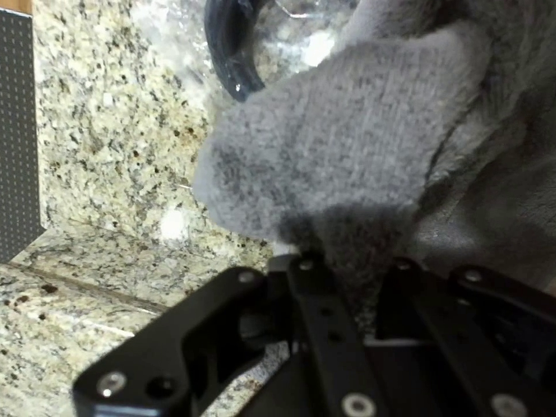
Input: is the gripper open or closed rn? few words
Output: Closed on some fabric
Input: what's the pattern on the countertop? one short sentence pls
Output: It's speckled like granite, with beige, grey and dark brown flecks.
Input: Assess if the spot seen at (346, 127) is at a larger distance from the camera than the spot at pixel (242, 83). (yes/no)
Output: No.
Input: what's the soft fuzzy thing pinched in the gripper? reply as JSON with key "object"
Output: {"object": "grey cloth"}
